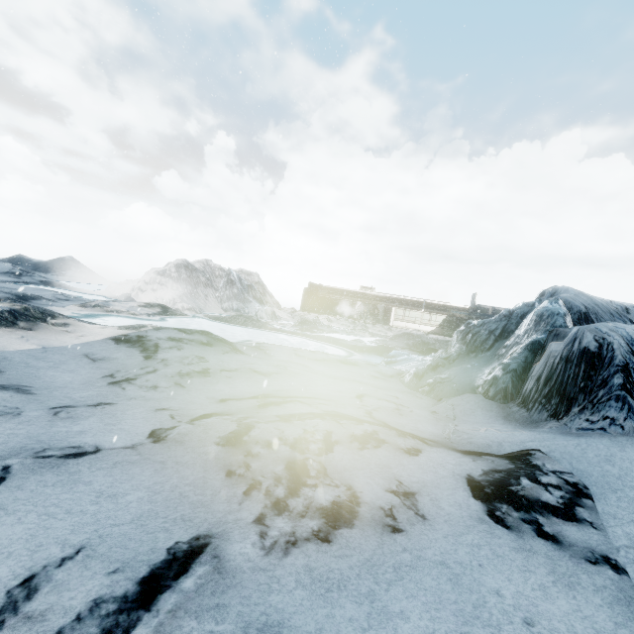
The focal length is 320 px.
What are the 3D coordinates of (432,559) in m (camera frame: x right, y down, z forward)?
(1.28, 2.69, 3.52)

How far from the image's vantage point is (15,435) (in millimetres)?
4684

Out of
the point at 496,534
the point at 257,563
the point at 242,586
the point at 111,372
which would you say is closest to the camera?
the point at 242,586

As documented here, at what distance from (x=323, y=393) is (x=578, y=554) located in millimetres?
6625

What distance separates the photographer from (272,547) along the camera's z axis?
3.26 meters

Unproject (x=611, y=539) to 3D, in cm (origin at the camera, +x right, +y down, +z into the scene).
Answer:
(376, 283, 404)

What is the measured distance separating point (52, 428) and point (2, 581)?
292 centimetres

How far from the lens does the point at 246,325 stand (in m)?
25.9

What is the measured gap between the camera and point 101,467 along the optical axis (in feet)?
14.1

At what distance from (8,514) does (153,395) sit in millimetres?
4026

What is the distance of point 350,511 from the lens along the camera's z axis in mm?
3930

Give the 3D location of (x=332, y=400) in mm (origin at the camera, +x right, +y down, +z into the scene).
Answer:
(429, 2337, 8852)

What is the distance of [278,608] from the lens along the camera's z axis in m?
2.66

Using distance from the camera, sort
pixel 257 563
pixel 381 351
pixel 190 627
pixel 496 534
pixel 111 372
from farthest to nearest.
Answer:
pixel 381 351, pixel 111 372, pixel 496 534, pixel 257 563, pixel 190 627

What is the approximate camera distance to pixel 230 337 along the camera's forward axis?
21.0 meters

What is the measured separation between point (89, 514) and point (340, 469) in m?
3.12

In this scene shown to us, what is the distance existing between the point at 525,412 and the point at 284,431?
688 cm

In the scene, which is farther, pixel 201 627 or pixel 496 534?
pixel 496 534

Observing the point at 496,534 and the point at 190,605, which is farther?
the point at 496,534

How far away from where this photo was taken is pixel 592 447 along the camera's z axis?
601 cm

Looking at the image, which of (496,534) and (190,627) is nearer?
(190,627)

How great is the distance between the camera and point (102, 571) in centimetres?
281

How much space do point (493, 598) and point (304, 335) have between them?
22.5 metres
